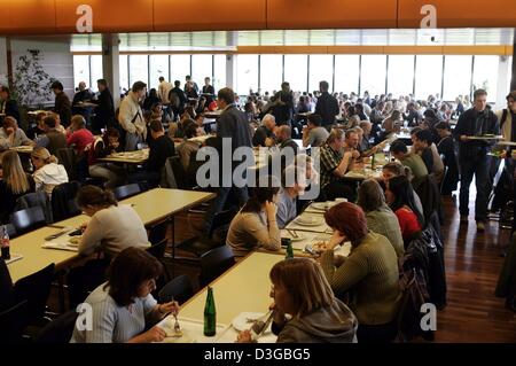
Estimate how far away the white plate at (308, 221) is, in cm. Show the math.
Opposite edges: (293, 221), (322, 221)
Physical span ≈ 23.9 cm
Span in the image = 322 − 293 = 29 px
Focal length ≈ 600 px
Depth = focal length × physical span / span in the image = 600 × 23.9 / 29 = 494.5 cm
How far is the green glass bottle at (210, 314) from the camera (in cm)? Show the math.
Opposite edges: (210, 286), (209, 336)
Physical span ≈ 24.2 cm
Span in the image = √((210 − 209)² + (336 − 286)²) = 50 px
Depth = focal length × physical span / span in the image = 600 × 24.2 / 50 = 290.4 cm
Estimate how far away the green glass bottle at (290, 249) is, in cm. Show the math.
Opposite edges: (289, 239), (289, 258)
Physical span ≈ 12.4 cm
Span in the image = 258 − 239 = 19 px
Depth = focal length × physical span / span in the image = 600 × 12.4 / 19 = 391.6 cm
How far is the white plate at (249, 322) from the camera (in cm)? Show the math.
Opposite edges: (232, 321), (267, 319)
Physical span ≈ 17.3 cm
Span in the image = √((267 − 232)² + (321 − 319)²) = 35 px
Depth = focal length × physical span / span in the image = 600 × 17.3 / 35 = 296.6 cm
